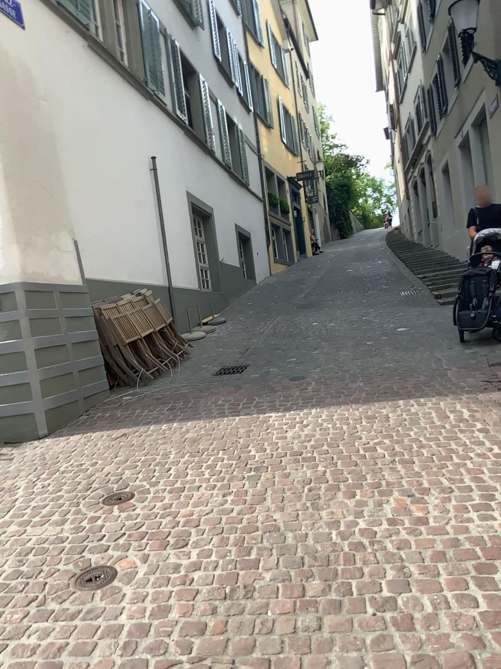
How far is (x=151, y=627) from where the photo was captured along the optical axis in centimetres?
213

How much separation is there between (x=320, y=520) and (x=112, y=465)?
5.41ft

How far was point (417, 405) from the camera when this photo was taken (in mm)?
4375

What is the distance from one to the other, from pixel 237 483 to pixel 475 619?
1.58 meters

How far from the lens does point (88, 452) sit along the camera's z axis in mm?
4102

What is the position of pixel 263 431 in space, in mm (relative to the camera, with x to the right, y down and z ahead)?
(106, 774, 4145)

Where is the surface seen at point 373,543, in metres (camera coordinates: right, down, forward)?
(0.56, 0.98, 2.52)

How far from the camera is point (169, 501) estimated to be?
3166 millimetres

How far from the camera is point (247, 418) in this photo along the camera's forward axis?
450cm

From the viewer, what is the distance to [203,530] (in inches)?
110

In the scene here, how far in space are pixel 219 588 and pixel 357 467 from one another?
131 cm

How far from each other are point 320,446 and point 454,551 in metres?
1.40

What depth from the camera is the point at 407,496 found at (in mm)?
2912

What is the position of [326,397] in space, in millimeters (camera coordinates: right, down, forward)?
(675, 614, 4883)

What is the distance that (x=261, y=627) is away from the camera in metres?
2.06

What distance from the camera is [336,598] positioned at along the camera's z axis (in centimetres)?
217
